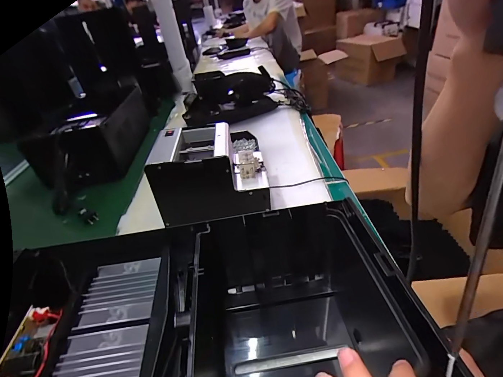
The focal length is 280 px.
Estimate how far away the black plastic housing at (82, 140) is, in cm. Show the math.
Edge pixels: (21, 153), (149, 116)
True size ≈ 37.9 cm
Size in the image = √((149 - 21)² + (153 - 116)²) = 133 px
Distance from the camera = focal length · true size / size in the image = 280 · 37.9 / 133 = 79.8 cm
